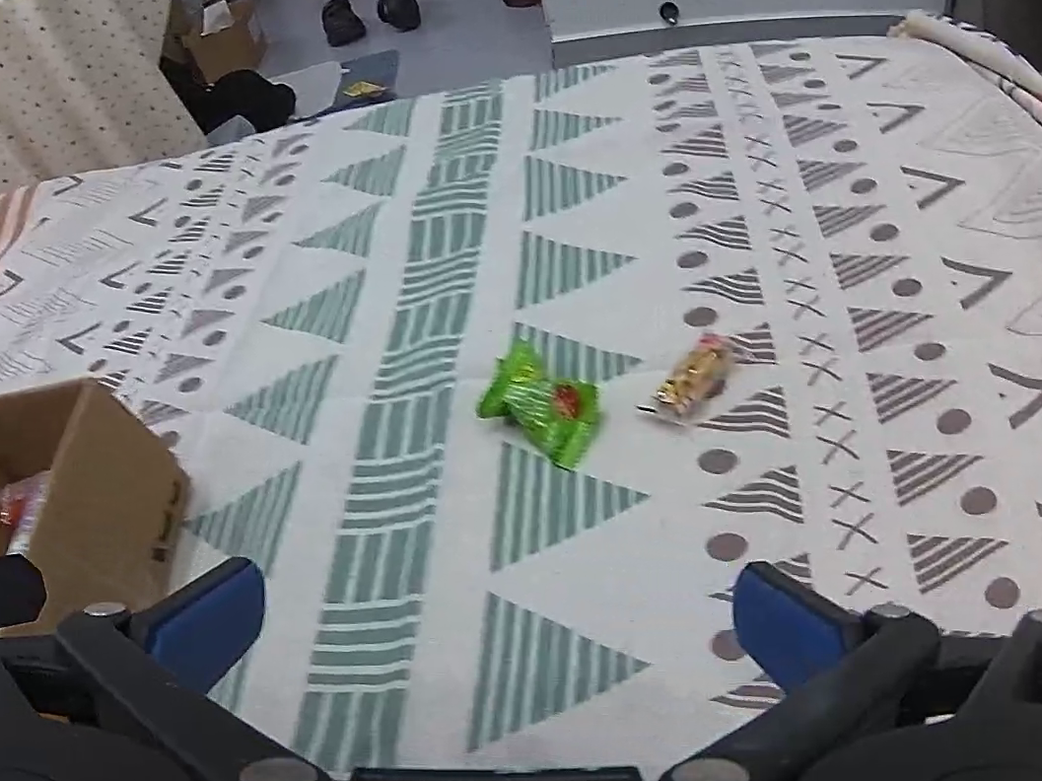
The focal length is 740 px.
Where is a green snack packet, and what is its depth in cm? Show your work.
Location: (561, 412)
Edge pixels: (495, 374), (594, 436)
Apparent size = √((594 - 495)² + (436 - 374)²) = 117 px
Physical size ≈ 5.7 cm
Depth = focal length · physical size / apparent size = 740 · 5.7 / 117 = 36.1 cm
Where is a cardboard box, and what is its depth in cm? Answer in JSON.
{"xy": [111, 511], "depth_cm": 31.8}
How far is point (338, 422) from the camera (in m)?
0.409
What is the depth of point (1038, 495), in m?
0.266
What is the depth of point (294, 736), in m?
0.292
